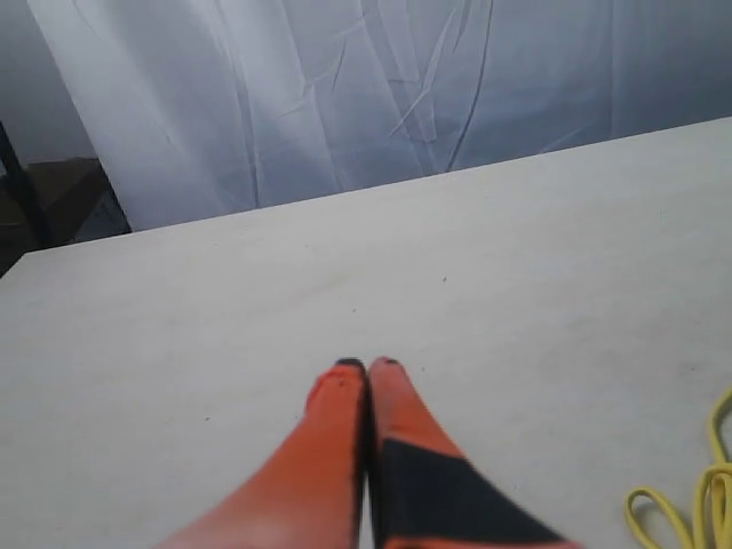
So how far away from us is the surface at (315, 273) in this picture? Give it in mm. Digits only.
536
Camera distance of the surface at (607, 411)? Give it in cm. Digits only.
33.6
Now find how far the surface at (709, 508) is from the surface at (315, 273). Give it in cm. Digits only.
35.6
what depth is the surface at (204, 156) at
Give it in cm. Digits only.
78.1
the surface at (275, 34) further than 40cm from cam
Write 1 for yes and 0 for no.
1
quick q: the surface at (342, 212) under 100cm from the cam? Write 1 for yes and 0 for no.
1
